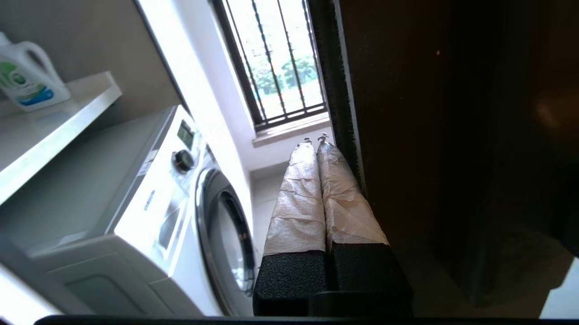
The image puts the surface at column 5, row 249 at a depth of 293 mm.
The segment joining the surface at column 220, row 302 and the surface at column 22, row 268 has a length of 464 mm.
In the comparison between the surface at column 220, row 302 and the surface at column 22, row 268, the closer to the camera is the surface at column 22, row 268.
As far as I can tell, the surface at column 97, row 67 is 905 mm from the camera.
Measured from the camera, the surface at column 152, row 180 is 623 mm away.
